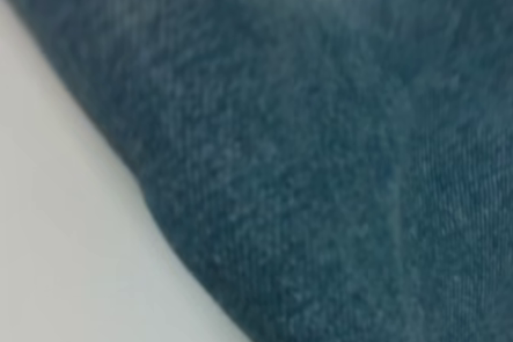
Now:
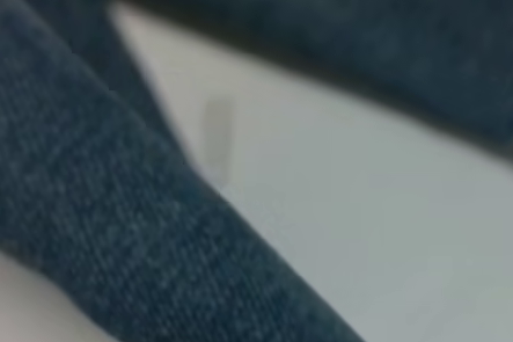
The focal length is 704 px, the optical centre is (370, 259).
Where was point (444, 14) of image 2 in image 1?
out of view
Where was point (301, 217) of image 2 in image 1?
out of view
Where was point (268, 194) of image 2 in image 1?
out of view
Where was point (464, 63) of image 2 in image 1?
out of view
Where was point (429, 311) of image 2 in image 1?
out of view
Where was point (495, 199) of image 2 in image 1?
out of view
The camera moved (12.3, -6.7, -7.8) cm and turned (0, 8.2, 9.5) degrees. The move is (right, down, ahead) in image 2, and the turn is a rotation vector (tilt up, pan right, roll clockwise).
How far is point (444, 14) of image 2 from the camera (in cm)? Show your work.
In image 1: out of view, so can't triangulate
Estimated depth: about 26.7 cm
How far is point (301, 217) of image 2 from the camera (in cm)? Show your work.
In image 1: out of view, so can't triangulate
Estimated depth: about 27.0 cm
